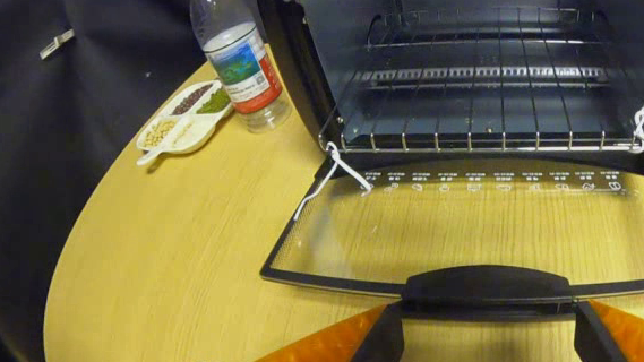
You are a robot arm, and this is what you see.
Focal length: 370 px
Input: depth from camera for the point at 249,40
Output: Roughly 34.2 cm
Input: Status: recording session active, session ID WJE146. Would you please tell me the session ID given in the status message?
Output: The session ID is WJE146.
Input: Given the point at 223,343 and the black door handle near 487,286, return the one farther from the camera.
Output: The point at 223,343
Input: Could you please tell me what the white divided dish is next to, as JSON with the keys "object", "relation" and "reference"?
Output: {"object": "white divided dish", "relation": "next to", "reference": "plastic bottle"}
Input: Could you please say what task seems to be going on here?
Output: The gripper seems to be opening or closing the door of a small oven.
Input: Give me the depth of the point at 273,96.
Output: Roughly 39.7 cm
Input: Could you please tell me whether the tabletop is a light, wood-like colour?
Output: Yes, the tabletop is a light, wood-like colour.
